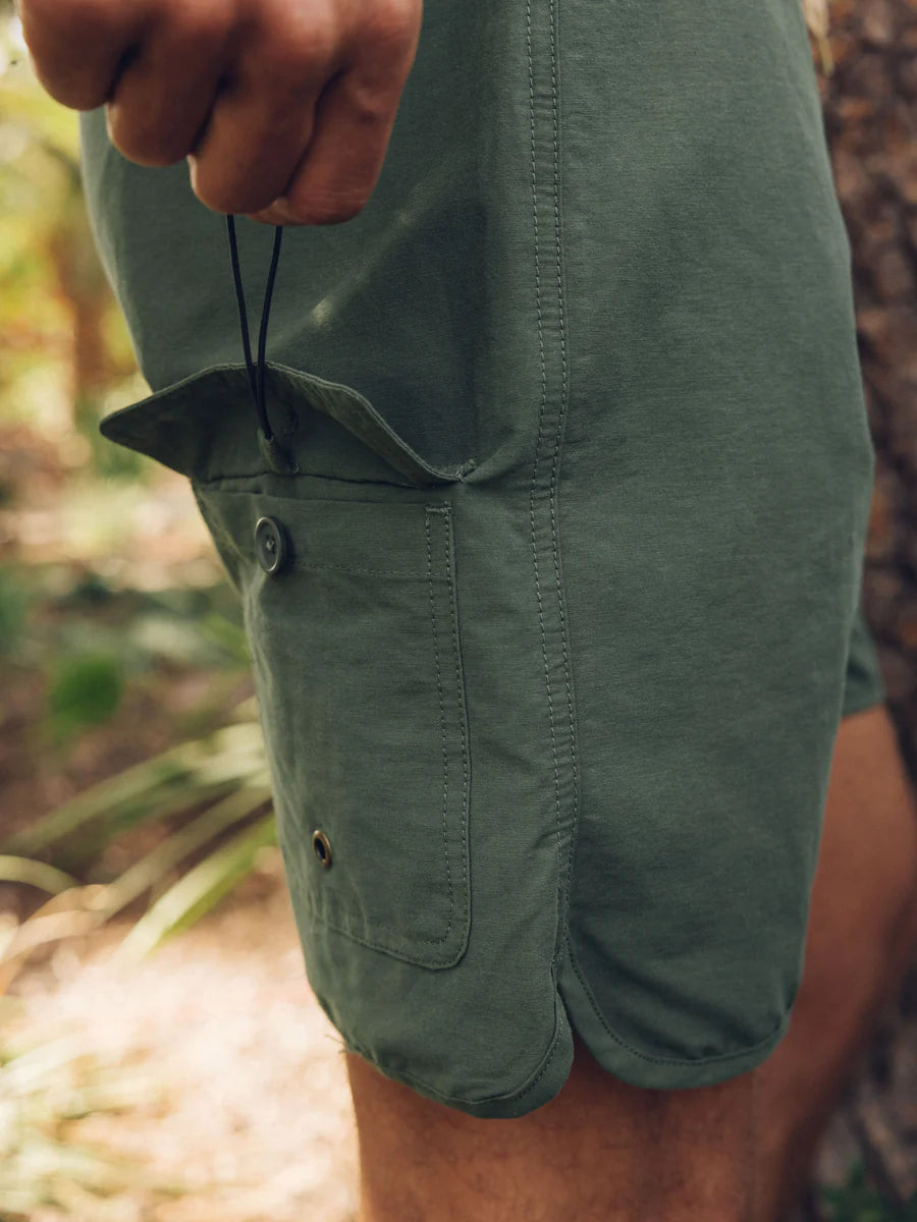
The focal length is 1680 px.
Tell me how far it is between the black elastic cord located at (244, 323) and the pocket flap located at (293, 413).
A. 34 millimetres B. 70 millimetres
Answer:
A. 34 millimetres
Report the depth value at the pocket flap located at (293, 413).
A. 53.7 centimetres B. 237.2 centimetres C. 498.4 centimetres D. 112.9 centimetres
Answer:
A. 53.7 centimetres
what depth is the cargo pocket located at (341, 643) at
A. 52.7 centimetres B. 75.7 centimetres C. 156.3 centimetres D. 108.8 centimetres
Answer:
A. 52.7 centimetres
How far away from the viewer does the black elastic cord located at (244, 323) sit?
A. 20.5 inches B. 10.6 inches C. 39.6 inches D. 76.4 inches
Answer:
A. 20.5 inches
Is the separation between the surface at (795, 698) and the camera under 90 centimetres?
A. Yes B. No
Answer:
A. Yes
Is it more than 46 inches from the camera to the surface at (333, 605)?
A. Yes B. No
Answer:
B. No
